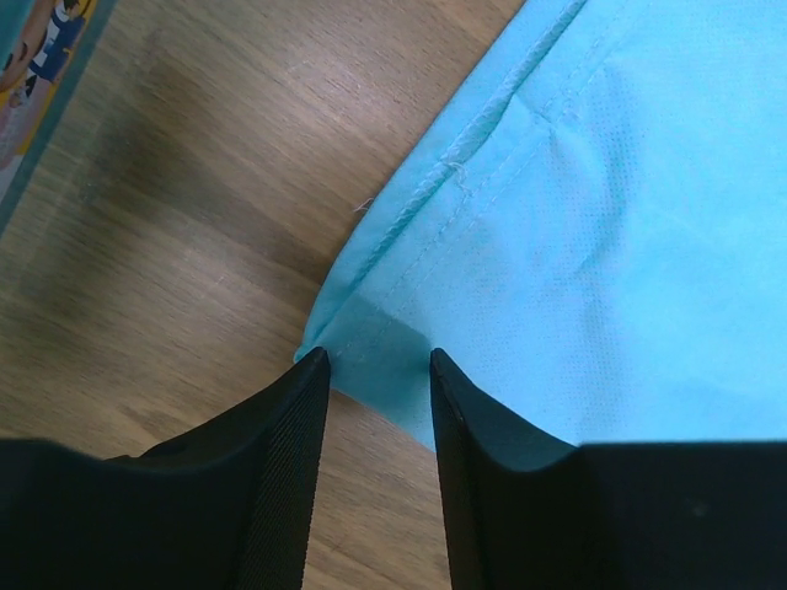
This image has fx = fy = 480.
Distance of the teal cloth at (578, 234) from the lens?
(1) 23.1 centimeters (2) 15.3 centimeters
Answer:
2
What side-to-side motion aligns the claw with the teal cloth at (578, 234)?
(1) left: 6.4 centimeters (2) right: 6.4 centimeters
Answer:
2
